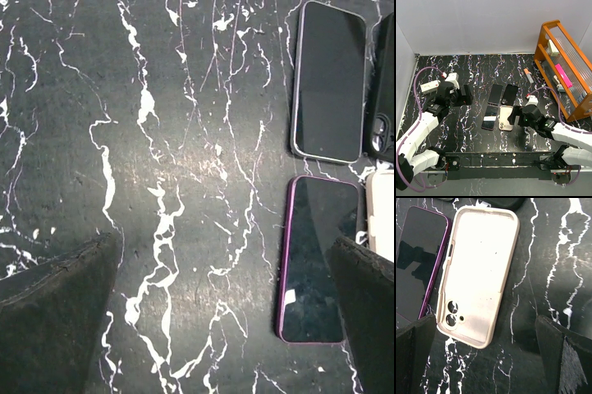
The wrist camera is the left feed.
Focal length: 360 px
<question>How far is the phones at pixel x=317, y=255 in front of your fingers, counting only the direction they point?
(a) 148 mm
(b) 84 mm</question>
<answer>(b) 84 mm</answer>
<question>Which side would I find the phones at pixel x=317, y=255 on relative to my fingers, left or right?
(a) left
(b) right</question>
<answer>(b) right</answer>
